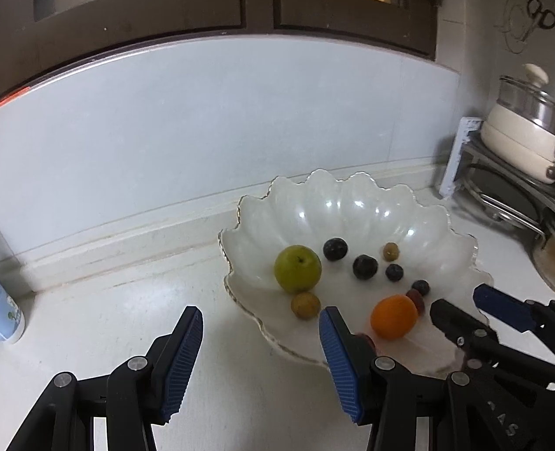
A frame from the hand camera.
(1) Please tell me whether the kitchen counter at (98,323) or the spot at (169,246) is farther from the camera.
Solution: the spot at (169,246)
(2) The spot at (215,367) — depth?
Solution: 22 cm
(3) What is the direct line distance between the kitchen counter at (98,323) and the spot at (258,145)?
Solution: 28 cm
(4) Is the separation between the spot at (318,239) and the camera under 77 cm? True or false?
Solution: true
